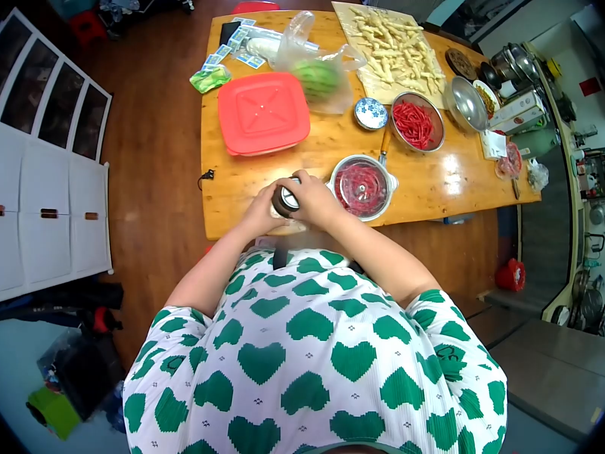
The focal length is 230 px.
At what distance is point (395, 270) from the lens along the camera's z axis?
0.38m

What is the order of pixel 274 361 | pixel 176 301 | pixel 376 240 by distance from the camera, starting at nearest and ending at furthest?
1. pixel 274 361
2. pixel 176 301
3. pixel 376 240

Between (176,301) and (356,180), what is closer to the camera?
(176,301)

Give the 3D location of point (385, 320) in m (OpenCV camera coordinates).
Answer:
(0.097, 0.111, 0.247)

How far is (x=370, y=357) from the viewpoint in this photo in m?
0.20

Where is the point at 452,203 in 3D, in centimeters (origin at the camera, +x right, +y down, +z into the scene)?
(57.2, -8.2, 75.4)

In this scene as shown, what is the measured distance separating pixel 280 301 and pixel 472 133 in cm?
104.0

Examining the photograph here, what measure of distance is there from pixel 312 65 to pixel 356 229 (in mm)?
441

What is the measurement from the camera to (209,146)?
640mm

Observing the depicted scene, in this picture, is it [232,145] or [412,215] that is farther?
[412,215]

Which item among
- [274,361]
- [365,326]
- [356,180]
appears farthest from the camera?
[356,180]

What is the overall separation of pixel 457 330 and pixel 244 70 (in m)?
0.89

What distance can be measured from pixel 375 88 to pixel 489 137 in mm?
571

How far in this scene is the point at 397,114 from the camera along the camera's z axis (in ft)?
2.26

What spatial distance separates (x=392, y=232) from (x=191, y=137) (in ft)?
4.94

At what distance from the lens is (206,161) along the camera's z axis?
0.64m

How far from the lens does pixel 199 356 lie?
209mm

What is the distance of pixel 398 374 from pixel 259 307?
17.6 centimetres

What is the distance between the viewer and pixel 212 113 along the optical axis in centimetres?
64.2

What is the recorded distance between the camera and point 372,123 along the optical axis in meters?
0.68

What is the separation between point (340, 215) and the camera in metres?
0.46

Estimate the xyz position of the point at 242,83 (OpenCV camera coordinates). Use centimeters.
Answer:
(-15.7, -37.4, 51.4)

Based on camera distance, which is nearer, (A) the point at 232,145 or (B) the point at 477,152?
(A) the point at 232,145
